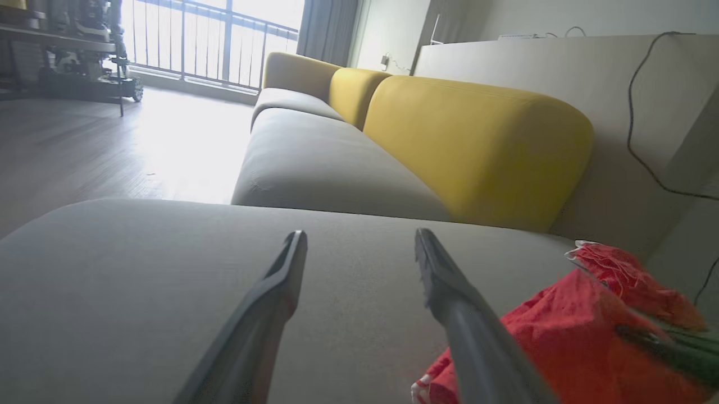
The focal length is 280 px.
depth of the wooden floor seen at (84, 146) (m) = 1.267
Euclidean the wooden floor seen at (84, 146)–pixel (360, 179) (m) = 1.455
depth reading for pixel (269, 24) (m) = 3.027
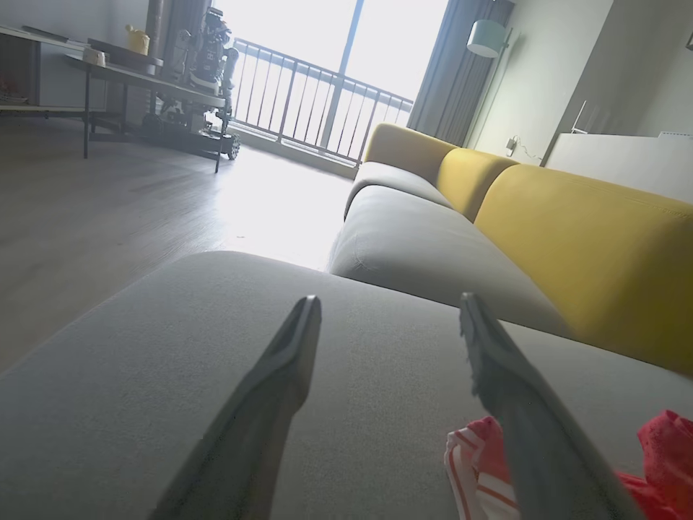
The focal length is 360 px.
depth of the floor lamp seen at (489, 37) (m) = 2.633
Euclidean the floor lamp seen at (489, 37)–the balcony railing seen at (315, 108) (m) = 1.725
depth reading for the mustard-yellow back cushions seen at (611, 261) (m) = 0.745
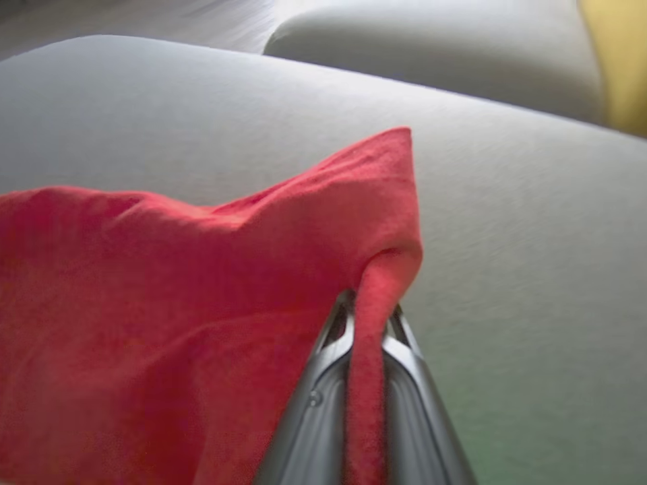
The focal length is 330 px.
depth of pixel (1, 188) (m) = 0.238
Euclidean pixel (385, 100)–pixel (463, 34) (m) = 0.334
depth reading for pixel (622, 78) (m) = 0.408
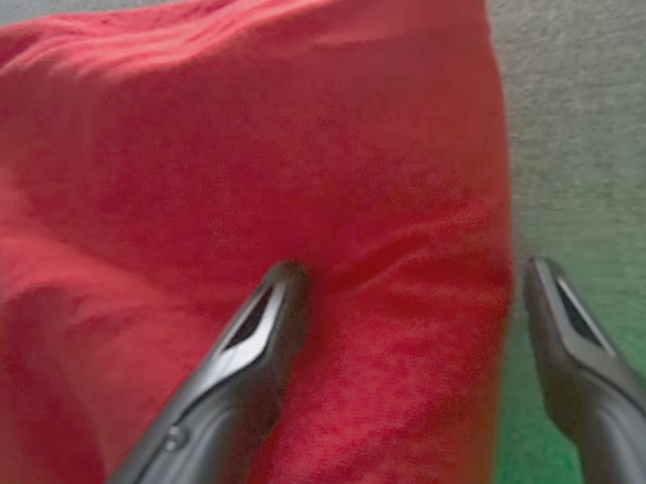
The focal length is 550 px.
depth of pixel (43, 431) (m) = 0.127
Euclidean pixel (334, 75)–the garment seen at (191, 153) (m) = 0.033
depth reading for the garment seen at (191, 153) (m) = 0.112
